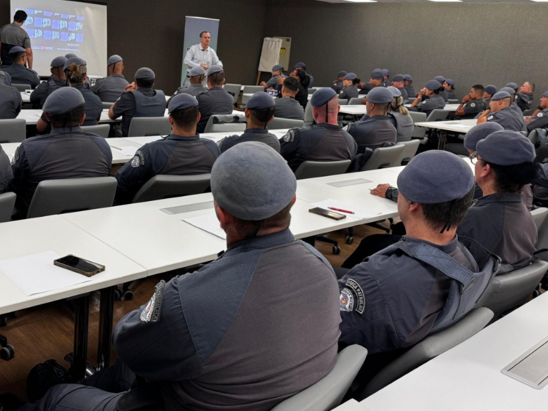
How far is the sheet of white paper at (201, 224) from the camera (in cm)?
252.7
